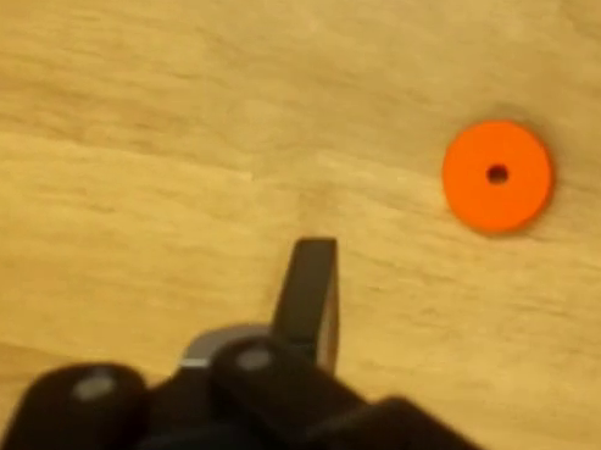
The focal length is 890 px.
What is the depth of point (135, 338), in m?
0.316
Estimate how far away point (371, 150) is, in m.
0.307
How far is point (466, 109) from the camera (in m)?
0.303
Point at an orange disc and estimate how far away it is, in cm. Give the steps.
Position in the image: (499, 159)
Opposite edges: (497, 121), (497, 233)
Size in pixels = 233 − 121 = 112 px
True size ≈ 3.6 cm
Depth = focal length × true size ÷ size in pixels = 890 × 3.6 ÷ 112 = 28.6 cm
